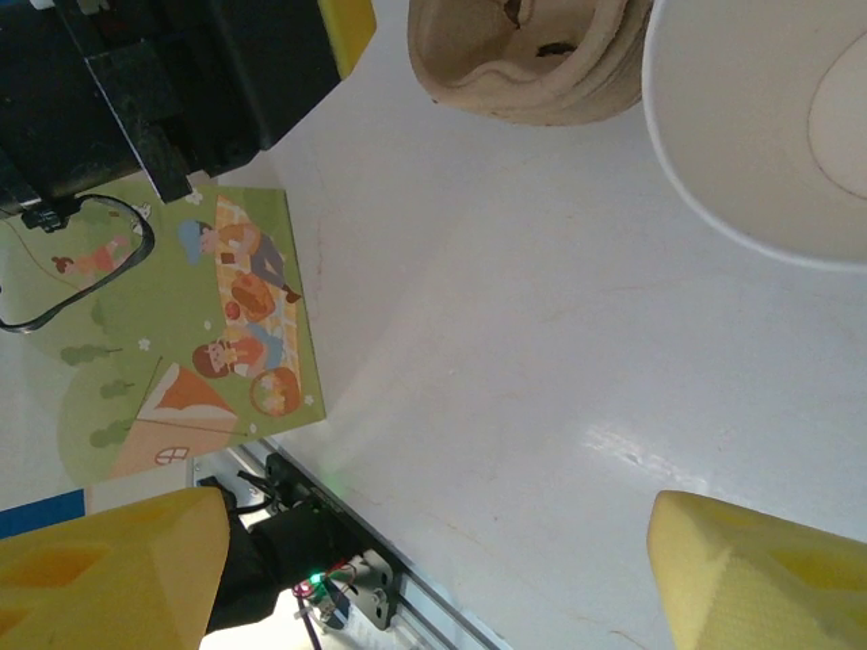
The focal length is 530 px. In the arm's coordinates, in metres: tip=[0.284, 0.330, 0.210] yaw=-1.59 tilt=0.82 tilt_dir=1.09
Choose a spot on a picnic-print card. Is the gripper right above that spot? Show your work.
Picnic-print card: at (184, 362)
Where the gripper would land: (743, 360)
Error right in the picture ≈ -0.342 m
Error up in the picture ≈ -0.036 m
Picture right, in the arm's axes = (cos(yaw), sin(yaw)) = (cos(-1.59), sin(-1.59)) = (-0.019, -1.000)
Picture up, in the arm's axes = (-sin(yaw), cos(yaw)) = (1.000, -0.019)
Move = error right · picture right + error up · picture up = -0.342 · (-0.019, -1.000) + (-0.036) · (1.000, -0.019) = (-0.030, 0.343) m
New position = tip + move = (0.284, 0.330) + (-0.030, 0.343) = (0.254, 0.673) m
Length of the move = √((-0.030)² + 0.343²) = 0.344 m
Lined up (within 0.02 m)? 0.344 ≥ 0.02, so no
